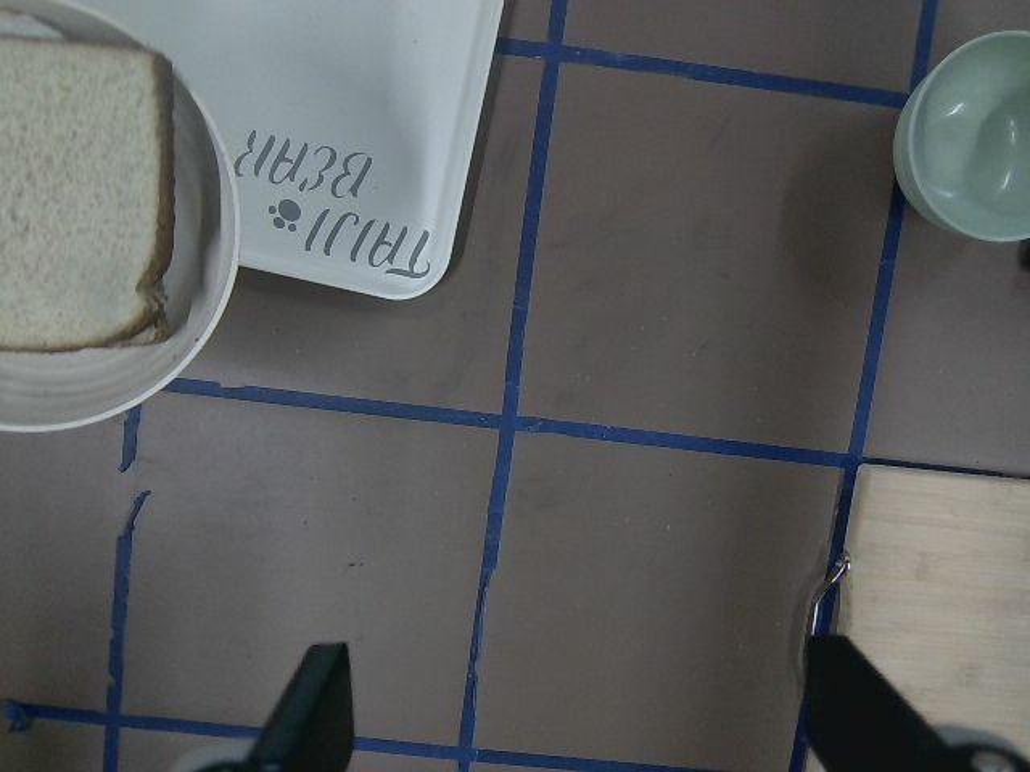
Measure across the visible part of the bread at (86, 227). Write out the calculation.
Physical size ≈ 12.8 cm
Edges: (86, 44), (86, 346)
Size in pixels = 346 - 44 = 302 px
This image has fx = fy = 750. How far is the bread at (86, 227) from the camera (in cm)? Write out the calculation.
Distance from the camera = focal length · physical size / size in pixels = 750 · 12.8 / 302 = 31.8 cm
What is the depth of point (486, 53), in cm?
46.8
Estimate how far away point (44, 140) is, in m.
0.32
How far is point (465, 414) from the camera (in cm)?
49.9
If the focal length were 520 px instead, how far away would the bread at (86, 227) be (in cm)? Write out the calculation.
Distance from the camera = focal length · physical size / size in pixels = 520 · 12.8 / 302 = 22.0 cm
